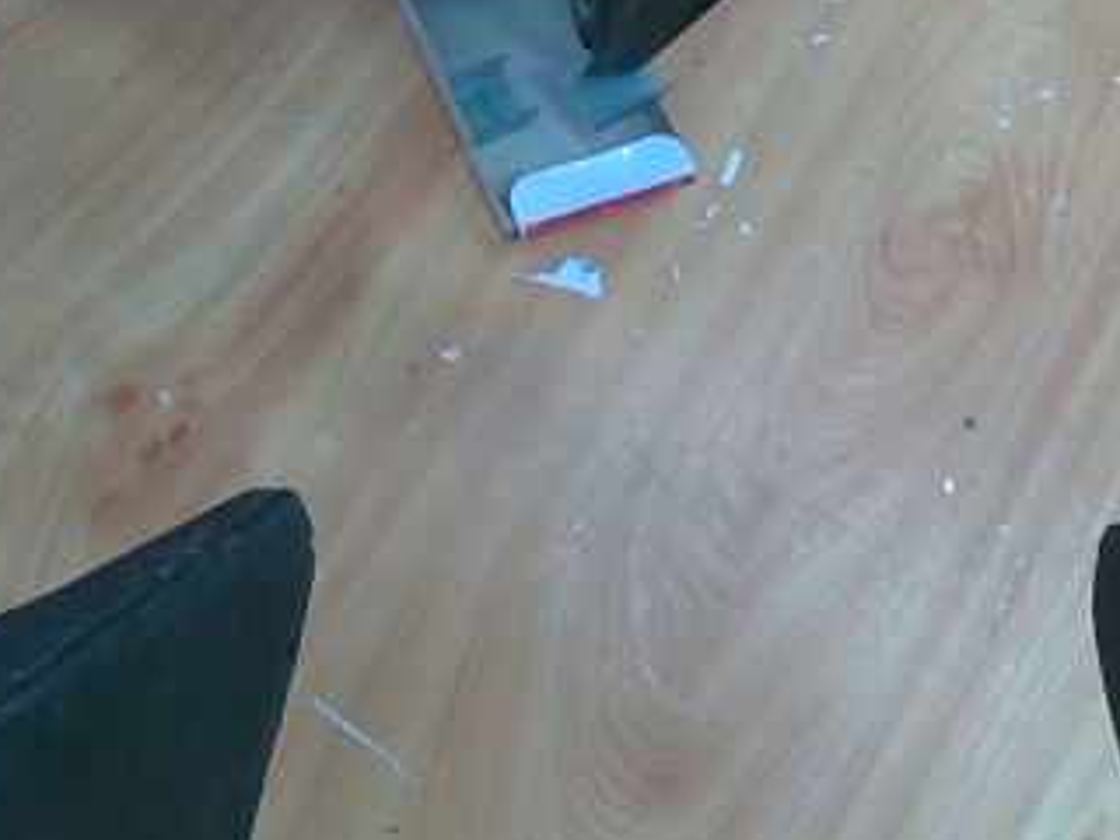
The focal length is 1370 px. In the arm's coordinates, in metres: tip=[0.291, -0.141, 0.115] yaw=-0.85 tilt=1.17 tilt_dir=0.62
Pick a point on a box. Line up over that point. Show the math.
Box: pixel (533, 78)
Where the gripper would land: (557, 629)
Offset right in the picture ≈ -0.011 m
Offset up in the picture ≈ 0.108 m
Picture right, in the arm's axes = (cos(yaw), sin(yaw)) = (cos(-0.85), sin(-0.85)) = (0.660, -0.751)
Picture up, in the arm's axes = (-sin(yaw), cos(yaw)) = (0.751, 0.660)
Move = offset right * picture right + offset up * picture up = -0.011 * (0.660, -0.751) + 0.108 * (0.751, 0.660) = (0.074, 0.080) m
New position = tip + move = (0.291, -0.141) + (0.074, 0.080) = (0.365, -0.061) m
Length of the move = sqrt(0.074^2 + 0.080^2) = 0.109 m
Already lined up (within 0.02 m)? 0.109 >= 0.02, so no
